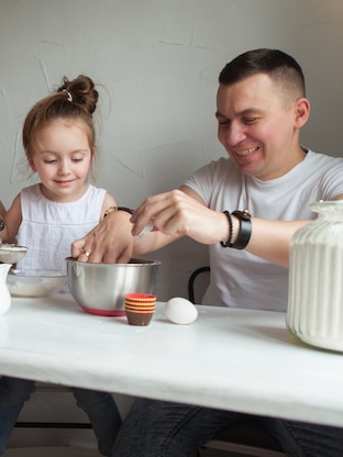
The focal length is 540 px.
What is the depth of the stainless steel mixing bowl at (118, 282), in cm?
102.2
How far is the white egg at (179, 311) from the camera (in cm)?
97.0
